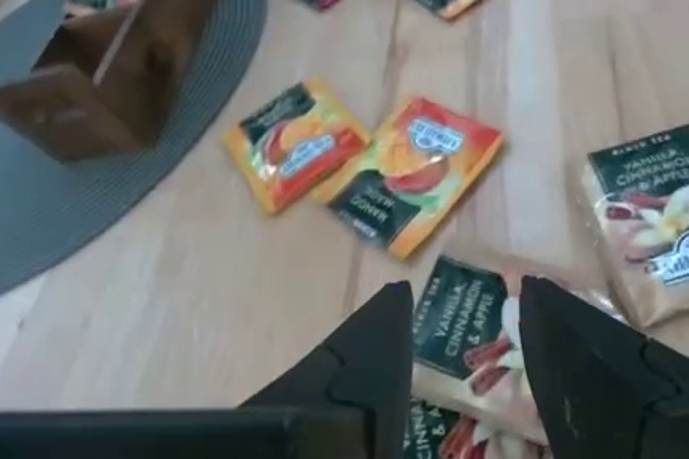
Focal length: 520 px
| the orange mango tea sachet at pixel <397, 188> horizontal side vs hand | Left |
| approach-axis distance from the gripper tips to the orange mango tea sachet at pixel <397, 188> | 128 mm |
